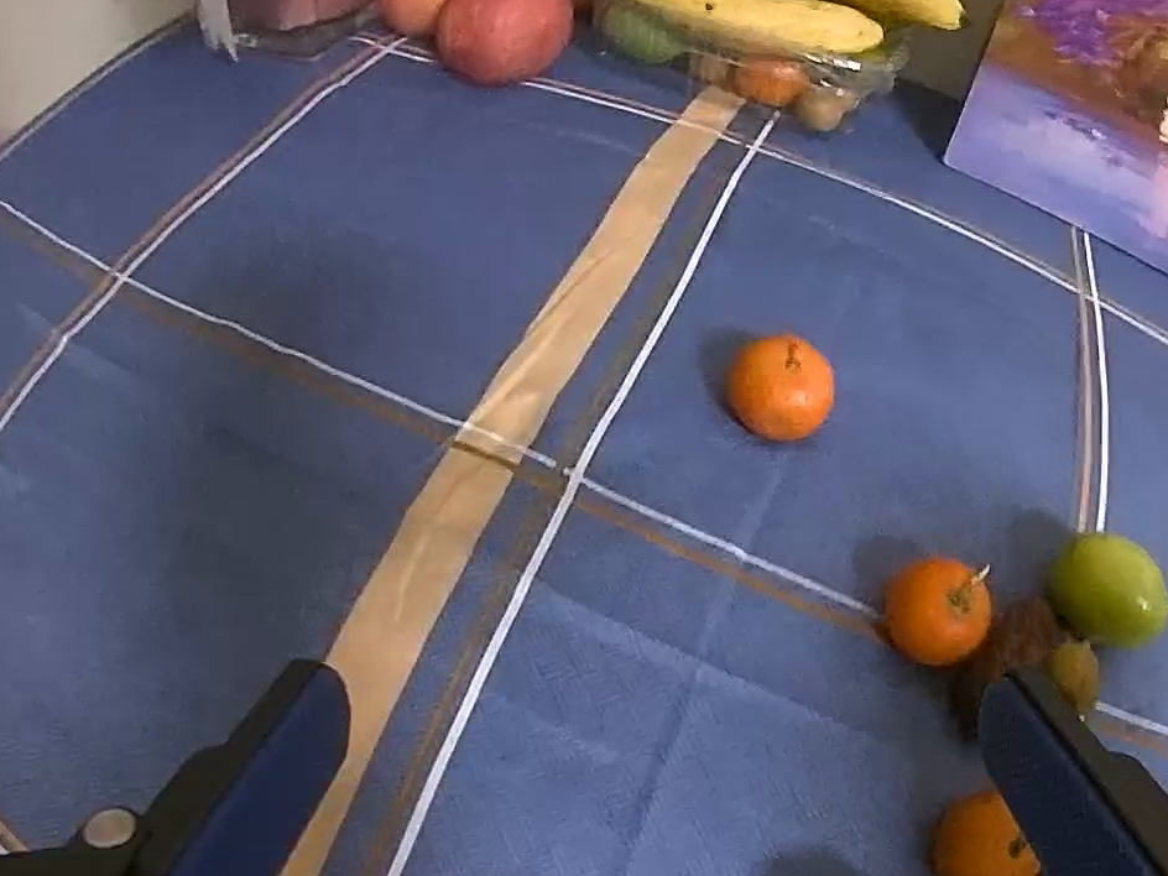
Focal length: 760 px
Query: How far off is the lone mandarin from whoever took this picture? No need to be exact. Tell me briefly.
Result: Close to 26 cm.
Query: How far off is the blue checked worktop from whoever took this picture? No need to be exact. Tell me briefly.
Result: Close to 26 cm.
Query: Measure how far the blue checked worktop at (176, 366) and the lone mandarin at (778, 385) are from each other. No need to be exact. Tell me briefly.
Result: Looks like 24 cm.
